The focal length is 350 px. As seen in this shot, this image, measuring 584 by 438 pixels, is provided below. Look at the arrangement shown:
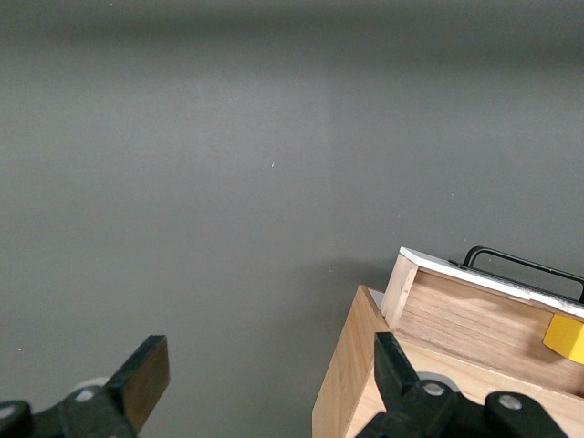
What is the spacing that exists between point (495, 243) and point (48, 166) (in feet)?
2.56

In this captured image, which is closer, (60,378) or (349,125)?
(349,125)

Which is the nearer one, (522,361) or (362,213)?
(522,361)

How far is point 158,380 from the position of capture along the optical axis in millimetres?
142

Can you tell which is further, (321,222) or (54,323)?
(54,323)

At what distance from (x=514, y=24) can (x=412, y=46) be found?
16.0 cm

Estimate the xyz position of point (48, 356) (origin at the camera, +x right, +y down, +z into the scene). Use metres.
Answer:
(-0.460, 0.250, 0.655)

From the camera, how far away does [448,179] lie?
0.59 m

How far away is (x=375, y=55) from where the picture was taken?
568mm

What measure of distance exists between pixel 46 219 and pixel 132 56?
0.32 metres

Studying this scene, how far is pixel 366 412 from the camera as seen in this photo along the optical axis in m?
0.42

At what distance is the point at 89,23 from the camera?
0.58 m

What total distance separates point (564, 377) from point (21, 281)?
2.918ft

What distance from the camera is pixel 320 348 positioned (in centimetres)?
63.1

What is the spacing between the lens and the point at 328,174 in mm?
594

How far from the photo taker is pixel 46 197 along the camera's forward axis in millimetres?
619

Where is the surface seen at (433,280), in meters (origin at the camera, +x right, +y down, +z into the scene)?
(0.188, 0.078, 0.478)

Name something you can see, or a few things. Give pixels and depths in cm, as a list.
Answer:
- block [566,339]: 44.9 cm
